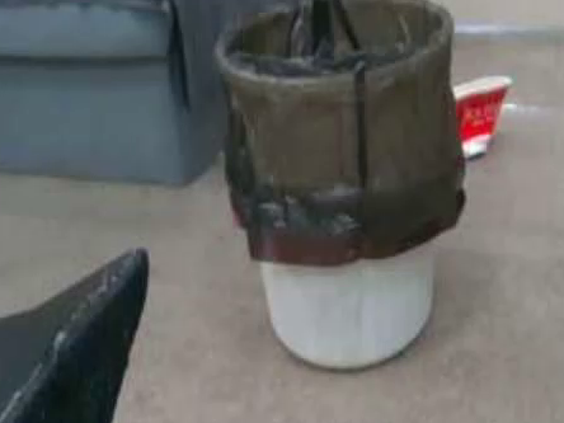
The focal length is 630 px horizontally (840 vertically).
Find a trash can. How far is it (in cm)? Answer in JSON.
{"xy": [344, 167], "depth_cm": 55.5}
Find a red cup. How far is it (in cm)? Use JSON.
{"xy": [480, 97], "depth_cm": 100.4}
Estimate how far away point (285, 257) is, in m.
0.584
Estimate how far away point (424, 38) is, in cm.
66.3
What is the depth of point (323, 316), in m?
0.636
